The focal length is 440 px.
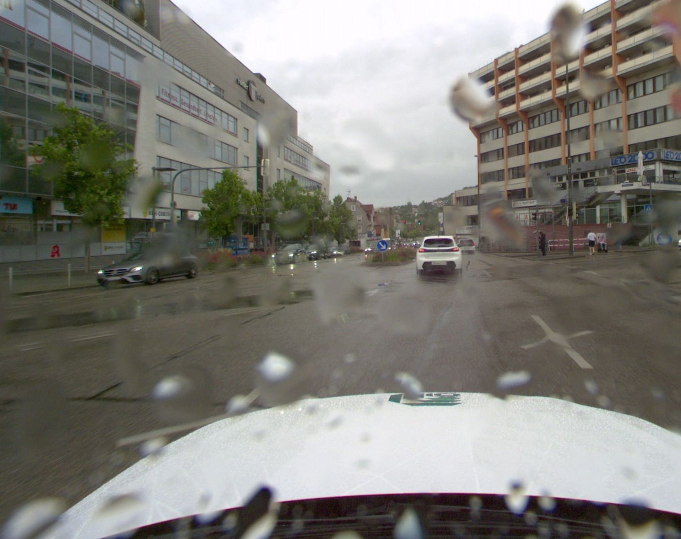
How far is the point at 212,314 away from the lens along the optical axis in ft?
31.1

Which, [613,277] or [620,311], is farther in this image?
[613,277]

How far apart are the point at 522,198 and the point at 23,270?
53.6 metres

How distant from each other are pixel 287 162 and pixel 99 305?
6264 centimetres

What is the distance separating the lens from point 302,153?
79775 millimetres

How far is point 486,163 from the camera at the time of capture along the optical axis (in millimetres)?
74339

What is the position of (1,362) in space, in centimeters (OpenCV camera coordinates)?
(-429, 114, 676)

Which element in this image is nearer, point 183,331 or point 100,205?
point 183,331

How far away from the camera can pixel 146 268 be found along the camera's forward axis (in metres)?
18.5

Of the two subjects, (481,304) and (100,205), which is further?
(100,205)

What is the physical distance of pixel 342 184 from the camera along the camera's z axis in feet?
72.9

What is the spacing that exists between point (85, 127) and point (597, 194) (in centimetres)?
4254

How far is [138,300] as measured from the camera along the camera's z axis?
12.6 metres

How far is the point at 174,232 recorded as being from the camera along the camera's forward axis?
2659cm

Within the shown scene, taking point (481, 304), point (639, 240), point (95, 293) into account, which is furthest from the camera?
point (639, 240)

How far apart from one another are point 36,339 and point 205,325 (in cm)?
247

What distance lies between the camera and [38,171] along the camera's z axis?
25854mm

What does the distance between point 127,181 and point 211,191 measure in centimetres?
1621

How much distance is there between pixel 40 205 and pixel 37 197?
13.2 ft

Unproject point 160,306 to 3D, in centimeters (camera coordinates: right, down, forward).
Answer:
(-402, 78, 1122)

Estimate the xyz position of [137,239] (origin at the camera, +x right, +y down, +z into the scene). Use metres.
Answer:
(-16.93, -2.79, 41.54)

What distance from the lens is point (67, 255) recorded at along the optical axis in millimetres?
34073

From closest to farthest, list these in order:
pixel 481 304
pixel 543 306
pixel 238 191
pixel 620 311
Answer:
pixel 620 311
pixel 543 306
pixel 481 304
pixel 238 191
